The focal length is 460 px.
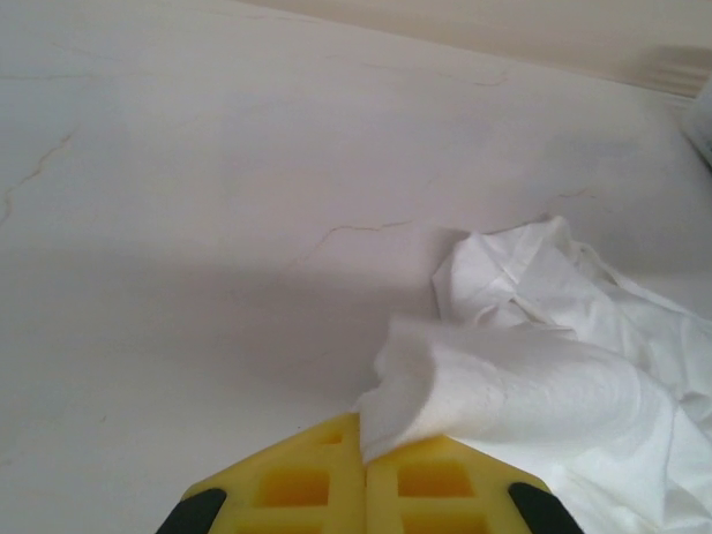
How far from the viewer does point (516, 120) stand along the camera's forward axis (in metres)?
0.51

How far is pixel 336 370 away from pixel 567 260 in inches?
9.50

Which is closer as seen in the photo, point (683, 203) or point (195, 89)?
point (195, 89)

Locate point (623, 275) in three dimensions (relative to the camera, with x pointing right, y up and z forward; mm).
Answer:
(254, -8, 425)

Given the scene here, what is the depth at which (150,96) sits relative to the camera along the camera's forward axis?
0.38 metres

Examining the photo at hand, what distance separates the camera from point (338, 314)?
0.32 meters

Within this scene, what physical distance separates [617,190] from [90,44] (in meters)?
0.54

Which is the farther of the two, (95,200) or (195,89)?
(195,89)

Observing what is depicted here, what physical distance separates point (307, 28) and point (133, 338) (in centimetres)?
37.9

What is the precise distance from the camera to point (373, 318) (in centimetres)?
32.7

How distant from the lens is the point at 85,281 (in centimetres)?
28.5

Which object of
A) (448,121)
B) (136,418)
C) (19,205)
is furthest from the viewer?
(448,121)

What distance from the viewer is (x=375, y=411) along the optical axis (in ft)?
0.28

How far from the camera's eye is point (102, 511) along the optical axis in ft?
0.74

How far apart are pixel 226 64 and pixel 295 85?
2.61 inches

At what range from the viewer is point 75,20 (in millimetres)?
400

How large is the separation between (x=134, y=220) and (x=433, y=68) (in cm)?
37.1

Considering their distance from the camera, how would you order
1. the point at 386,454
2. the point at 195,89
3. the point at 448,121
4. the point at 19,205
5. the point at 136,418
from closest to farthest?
1. the point at 386,454
2. the point at 136,418
3. the point at 19,205
4. the point at 195,89
5. the point at 448,121

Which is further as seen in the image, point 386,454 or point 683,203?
point 683,203

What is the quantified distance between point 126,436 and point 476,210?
1.065ft

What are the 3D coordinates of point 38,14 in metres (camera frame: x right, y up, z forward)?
(-0.273, 0.218, 0.391)

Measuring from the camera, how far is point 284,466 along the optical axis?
0.07m

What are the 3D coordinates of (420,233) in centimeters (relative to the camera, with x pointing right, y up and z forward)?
(5.4, 2.8, 38.2)
